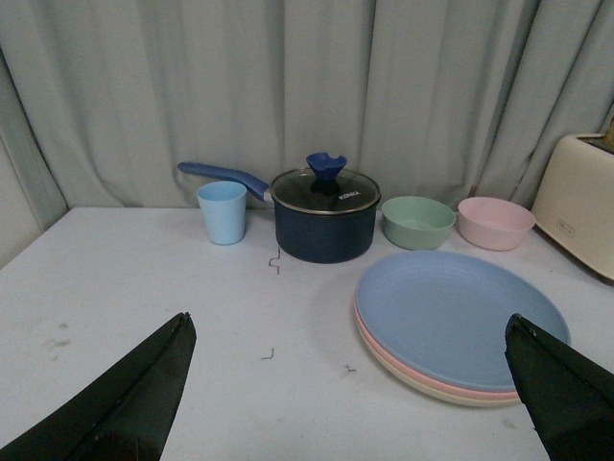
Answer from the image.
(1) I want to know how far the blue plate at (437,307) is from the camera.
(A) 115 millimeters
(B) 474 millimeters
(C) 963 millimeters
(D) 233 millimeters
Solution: (B)
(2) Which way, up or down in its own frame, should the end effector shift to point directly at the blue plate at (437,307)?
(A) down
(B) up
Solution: (A)
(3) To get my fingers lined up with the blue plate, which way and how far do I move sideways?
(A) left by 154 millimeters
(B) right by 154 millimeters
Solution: (B)
